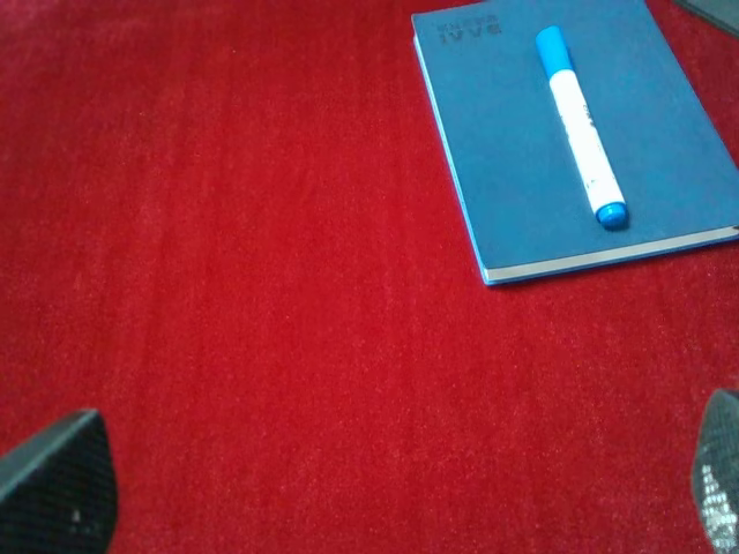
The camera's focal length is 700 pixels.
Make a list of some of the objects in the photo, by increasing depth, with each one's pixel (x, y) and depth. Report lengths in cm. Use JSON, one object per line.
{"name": "blue and white marker", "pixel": [606, 201], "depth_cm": 37.5}
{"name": "blue notebook", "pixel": [522, 199], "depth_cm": 39.6}

